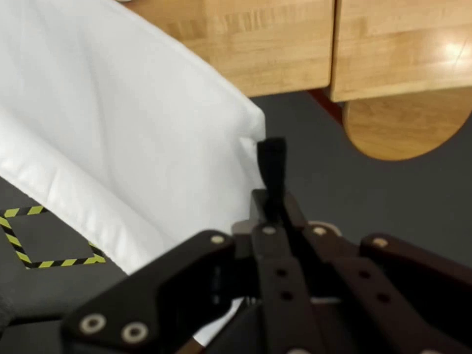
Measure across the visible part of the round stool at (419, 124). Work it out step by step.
Physical span ≈ 31.3 cm
Edges: (346, 134), (466, 119)
Span in the image = √((466 − 346)² + (134 − 119)²) = 121 px
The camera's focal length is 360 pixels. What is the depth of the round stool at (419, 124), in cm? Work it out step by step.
Distance = focal length × physical span ÷ span in the image = 360 × 31.3 ÷ 121 = 93.1 cm
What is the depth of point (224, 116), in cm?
17.4
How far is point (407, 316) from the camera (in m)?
0.079
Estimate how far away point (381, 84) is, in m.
0.554
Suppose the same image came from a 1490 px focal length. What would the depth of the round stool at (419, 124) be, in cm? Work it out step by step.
Distance = focal length × physical span ÷ span in the image = 1490 × 31.3 ÷ 121 = 385.4 cm
